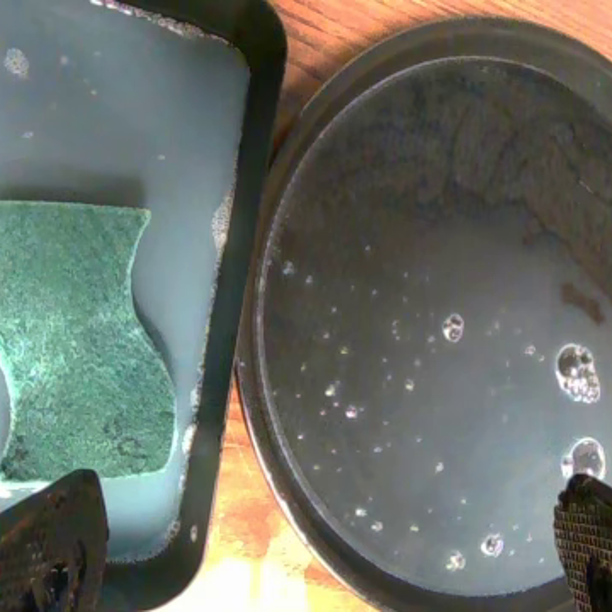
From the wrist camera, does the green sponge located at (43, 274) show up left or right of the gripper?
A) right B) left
B

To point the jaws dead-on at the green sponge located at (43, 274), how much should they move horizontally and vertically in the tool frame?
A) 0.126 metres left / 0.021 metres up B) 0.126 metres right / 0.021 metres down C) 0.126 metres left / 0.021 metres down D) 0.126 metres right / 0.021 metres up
C

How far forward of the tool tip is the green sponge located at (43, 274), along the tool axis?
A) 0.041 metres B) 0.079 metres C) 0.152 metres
C

